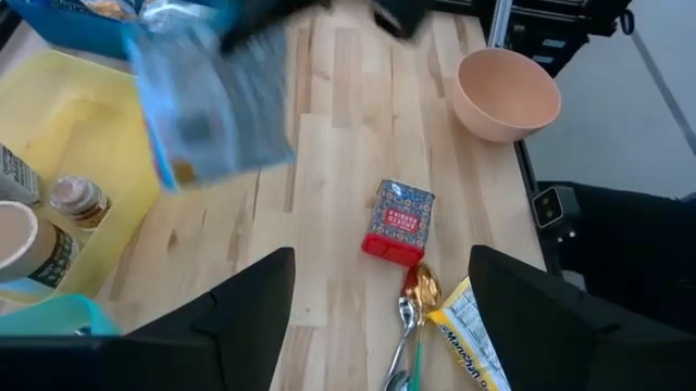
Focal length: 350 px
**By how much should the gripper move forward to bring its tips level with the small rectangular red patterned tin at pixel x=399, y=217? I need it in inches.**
10 inches

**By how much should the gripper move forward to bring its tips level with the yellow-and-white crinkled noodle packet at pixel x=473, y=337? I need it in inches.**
7 inches

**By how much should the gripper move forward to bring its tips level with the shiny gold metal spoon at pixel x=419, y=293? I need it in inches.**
9 inches

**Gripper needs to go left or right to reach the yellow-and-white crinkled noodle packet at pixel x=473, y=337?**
right

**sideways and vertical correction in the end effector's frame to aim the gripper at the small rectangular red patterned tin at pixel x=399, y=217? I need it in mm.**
right 43 millimeters; down 98 millimeters

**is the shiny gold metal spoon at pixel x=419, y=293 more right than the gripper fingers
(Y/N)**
Y

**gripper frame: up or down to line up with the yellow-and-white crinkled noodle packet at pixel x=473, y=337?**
down

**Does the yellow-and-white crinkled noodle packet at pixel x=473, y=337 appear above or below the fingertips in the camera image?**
below

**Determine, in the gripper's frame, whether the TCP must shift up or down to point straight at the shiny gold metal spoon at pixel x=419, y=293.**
down

